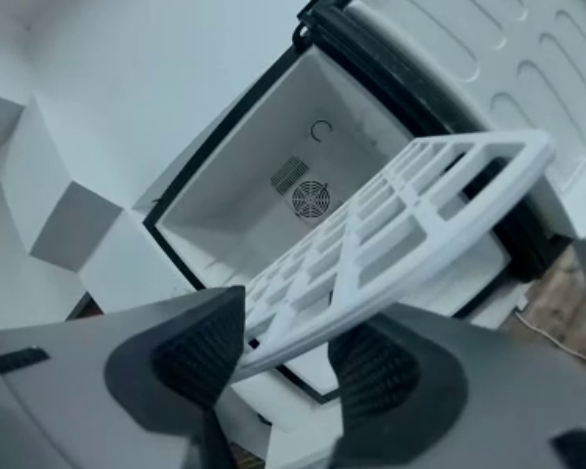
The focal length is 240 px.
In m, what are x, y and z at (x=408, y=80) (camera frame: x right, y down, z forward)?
(0.122, -0.151, 0.193)

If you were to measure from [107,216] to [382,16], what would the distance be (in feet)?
3.044

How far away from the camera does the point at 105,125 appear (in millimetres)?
698

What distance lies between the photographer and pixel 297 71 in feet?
0.857

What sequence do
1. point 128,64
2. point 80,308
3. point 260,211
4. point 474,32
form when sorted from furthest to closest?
point 80,308 → point 128,64 → point 260,211 → point 474,32

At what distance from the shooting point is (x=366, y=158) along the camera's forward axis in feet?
1.519

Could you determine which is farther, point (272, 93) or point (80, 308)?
point (80, 308)

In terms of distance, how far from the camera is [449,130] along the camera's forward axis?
0.655 feet

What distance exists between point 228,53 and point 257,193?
56.0 cm

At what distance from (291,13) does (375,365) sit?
3.258ft

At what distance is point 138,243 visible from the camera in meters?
0.728

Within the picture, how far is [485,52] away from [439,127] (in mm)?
111

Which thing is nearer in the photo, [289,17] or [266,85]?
[266,85]

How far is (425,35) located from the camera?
176mm

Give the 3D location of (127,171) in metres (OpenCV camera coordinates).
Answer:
(-0.600, -0.204, 0.719)

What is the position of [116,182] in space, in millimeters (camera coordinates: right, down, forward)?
(-650, -164, 725)

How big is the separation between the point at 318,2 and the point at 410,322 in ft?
0.987

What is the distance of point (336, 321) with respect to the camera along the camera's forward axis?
0.294ft

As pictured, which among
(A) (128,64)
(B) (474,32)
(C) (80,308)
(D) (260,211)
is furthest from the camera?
(C) (80,308)

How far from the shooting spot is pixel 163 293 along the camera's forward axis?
0.753 metres

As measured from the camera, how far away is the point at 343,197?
49.1cm

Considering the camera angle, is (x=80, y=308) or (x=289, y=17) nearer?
(x=289, y=17)

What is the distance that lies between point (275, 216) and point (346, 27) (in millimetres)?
404
